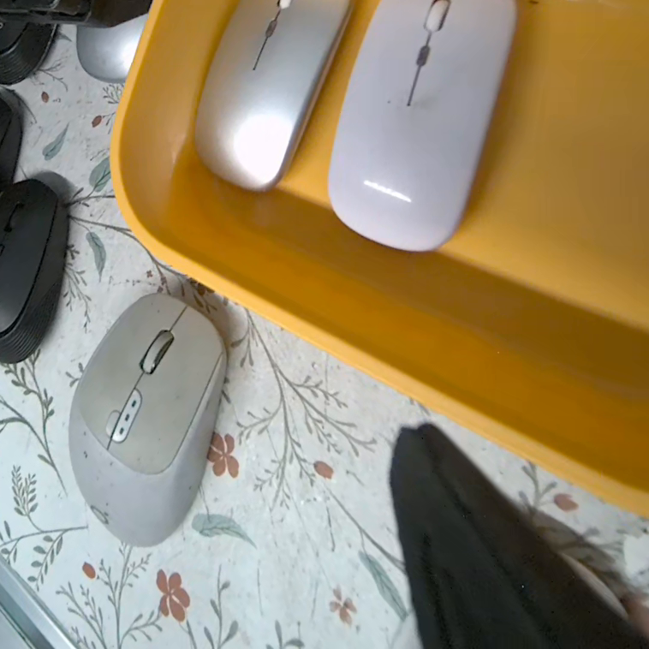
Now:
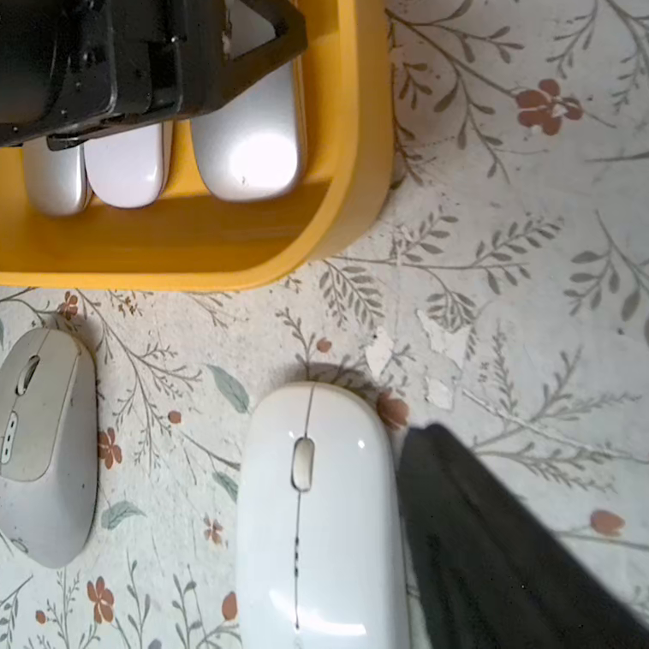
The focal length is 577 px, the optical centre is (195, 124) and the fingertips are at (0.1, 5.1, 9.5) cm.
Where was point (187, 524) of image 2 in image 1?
[310, 583]
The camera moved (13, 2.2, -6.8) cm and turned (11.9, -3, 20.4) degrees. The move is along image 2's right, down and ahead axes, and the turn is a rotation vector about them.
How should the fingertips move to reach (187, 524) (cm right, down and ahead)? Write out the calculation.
Same point in image 1: (310, 583)
Lens distortion: small
With the camera's turn undone = (310, 583) rotated by (-11.9, 3, -20.4) degrees = (585, 733)
Disparity in x = 585 - 187 = 398 px
Pixels from centre = 585 - 195 = 390 px
Depth = (focal length * move right - pixels from centre * move ahead) / disparity = (577 * 13 - 390 * (-6.8)) / 398 = (7501 - (-2652)) / 398 = 10153 / 398 = 25.5 cm
Right of the camera ~ -0.3 cm
Down from the camera ~ 16.5 cm
From the fingertips = (right, down, depth) - fingertips = (-0.3, 16.5, 25.5) - (0.1, 5.1, 9.5) = (-0.4, 11.4, 16.0) cm
If I closed now, would that point be between the fingertips? no
